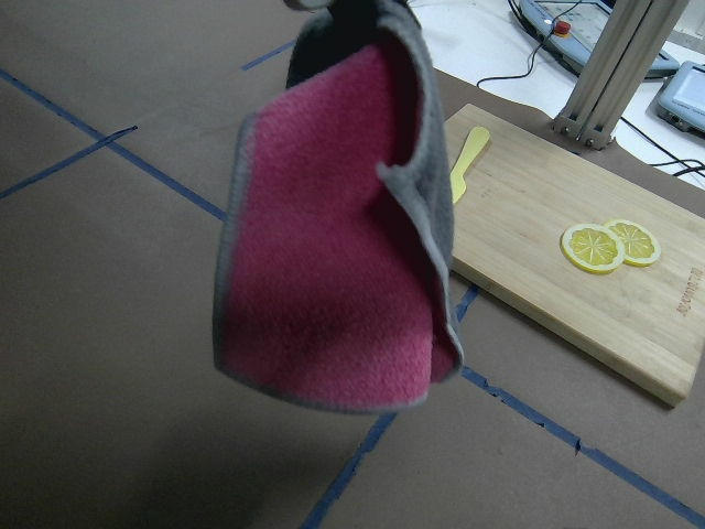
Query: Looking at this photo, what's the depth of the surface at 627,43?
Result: The camera is 53.3 centimetres from the surface at 627,43.
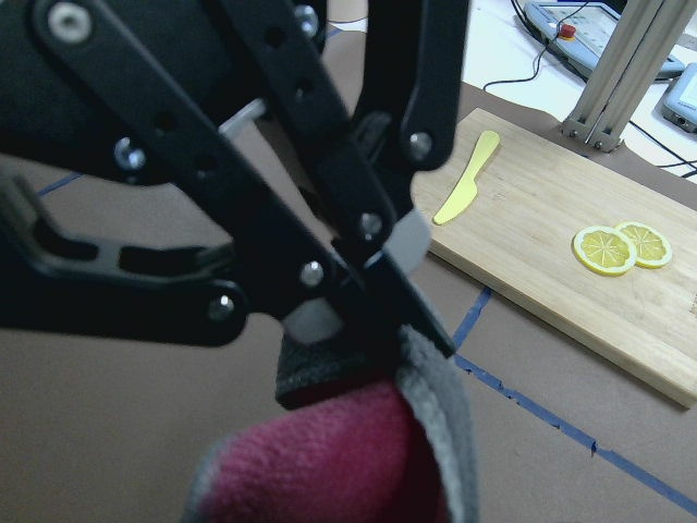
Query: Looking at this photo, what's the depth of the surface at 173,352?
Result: The camera is 39.0 centimetres from the surface at 173,352.
